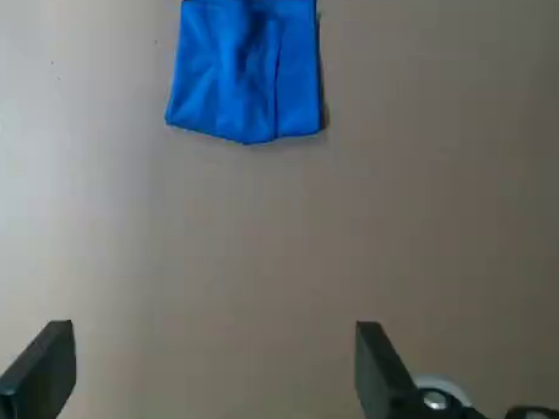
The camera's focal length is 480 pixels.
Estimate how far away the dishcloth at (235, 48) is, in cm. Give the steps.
True size ~ 15.1 cm
Edge pixels: (175, 49), (318, 48)
Size in the image = sqrt((318 - 175)**2 + (49 - 48)**2) = 143 px
Distance = focal length * true size / size in the image = 480 * 15.1 / 143 = 50.7 cm
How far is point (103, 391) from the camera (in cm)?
58.8
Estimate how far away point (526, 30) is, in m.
0.502
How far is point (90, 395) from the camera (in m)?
0.589
